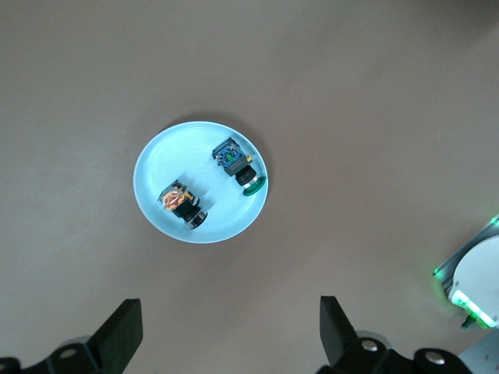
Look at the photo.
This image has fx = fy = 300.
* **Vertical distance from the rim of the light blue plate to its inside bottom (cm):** 1.8 centimetres
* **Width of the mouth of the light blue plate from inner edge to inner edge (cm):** 17.8 centimetres
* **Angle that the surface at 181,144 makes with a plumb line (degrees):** 88 deg
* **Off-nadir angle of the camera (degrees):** 24 deg
